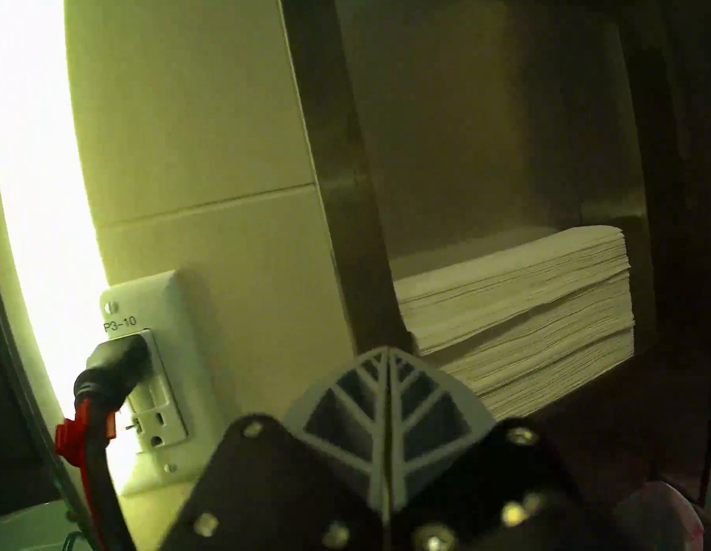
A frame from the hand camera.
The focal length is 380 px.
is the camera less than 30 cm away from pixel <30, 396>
Yep.

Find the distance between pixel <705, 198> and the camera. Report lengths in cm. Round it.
36 cm.

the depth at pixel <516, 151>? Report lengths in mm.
347 mm.

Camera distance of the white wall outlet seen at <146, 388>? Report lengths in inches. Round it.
8 in.

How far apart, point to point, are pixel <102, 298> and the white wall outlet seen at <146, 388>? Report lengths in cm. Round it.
5 cm.

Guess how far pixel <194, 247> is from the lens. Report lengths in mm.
210 mm.

